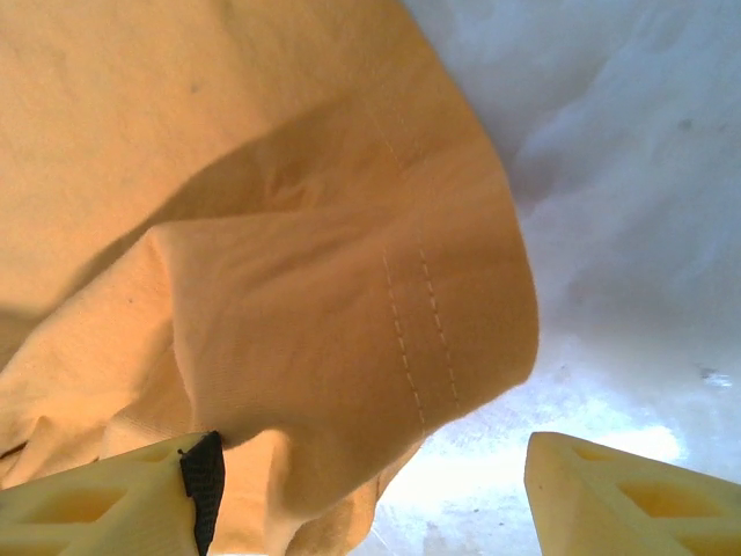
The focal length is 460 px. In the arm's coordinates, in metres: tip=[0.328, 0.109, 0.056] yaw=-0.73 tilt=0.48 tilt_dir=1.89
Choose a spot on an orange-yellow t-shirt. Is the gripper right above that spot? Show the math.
Orange-yellow t-shirt: pixel (208, 151)
Where the gripper would land: (373, 455)
Gap right in the picture ~ -0.079 m
Gap up in the picture ~ 0.065 m
Picture right, in the arm's axes = (cos(yaw), sin(yaw)) = (cos(-0.73), sin(-0.73)) = (0.745, -0.667)
Picture up, in the arm's axes = (-sin(yaw), cos(yaw)) = (0.667, 0.745)
Move = gap right * picture right + gap up * picture up = -0.079 * (0.745, -0.667) + 0.065 * (0.667, 0.745) = (-0.015, 0.101) m
New position = tip + move = (0.328, 0.109) + (-0.015, 0.101) = (0.313, 0.210) m
Distance to move = sqrt((-0.015)**2 + 0.101**2) = 0.102 m
Lined up (within 0.02 m)? 0.102 >= 0.02, so no
